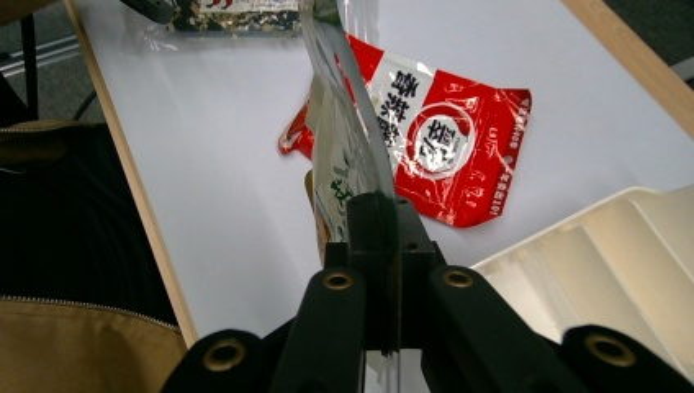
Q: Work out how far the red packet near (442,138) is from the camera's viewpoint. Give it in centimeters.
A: Somewhere near 34.9 cm.
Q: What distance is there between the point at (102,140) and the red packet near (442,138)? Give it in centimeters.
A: About 38.8 cm apart.
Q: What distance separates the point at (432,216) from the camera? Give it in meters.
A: The point at (432,216) sits about 0.319 m away.
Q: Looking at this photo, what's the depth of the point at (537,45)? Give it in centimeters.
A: It's roughly 39.7 cm from the lens.
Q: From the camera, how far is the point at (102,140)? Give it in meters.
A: Around 0.417 m.
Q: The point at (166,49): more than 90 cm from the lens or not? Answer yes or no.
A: no
